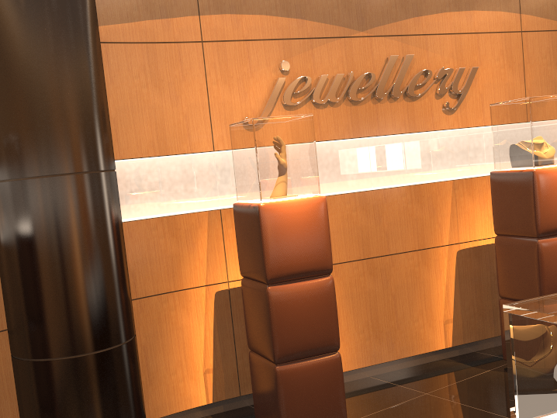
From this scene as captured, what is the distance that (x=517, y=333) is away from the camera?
206 centimetres

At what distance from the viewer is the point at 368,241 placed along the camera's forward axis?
5.27 meters

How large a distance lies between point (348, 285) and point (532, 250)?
4.36ft

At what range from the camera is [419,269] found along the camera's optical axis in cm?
547

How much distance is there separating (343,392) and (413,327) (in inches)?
53.6

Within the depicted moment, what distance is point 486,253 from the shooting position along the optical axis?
5.73 metres

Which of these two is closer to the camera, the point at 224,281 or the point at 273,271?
the point at 273,271

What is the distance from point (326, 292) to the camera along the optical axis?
4.21 m

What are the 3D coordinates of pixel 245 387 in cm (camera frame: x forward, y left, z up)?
(488, 24, -128)

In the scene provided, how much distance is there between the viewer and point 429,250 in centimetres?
550

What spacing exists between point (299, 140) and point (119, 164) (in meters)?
1.19

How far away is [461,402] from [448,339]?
994 millimetres

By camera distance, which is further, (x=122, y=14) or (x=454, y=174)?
(x=454, y=174)

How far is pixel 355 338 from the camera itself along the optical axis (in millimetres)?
5242

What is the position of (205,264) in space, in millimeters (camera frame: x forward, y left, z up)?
(4743, 503, -382)

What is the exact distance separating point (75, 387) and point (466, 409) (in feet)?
8.62

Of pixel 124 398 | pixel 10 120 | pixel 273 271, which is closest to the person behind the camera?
pixel 10 120

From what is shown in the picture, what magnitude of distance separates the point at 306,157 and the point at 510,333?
227cm

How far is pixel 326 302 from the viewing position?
4210 mm

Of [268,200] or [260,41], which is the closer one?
[268,200]

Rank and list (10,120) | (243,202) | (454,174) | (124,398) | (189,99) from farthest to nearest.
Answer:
(454,174) > (189,99) > (243,202) > (124,398) > (10,120)

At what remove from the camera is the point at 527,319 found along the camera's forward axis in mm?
2025

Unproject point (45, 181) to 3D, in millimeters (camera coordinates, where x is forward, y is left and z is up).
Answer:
(3065, 1050, 122)
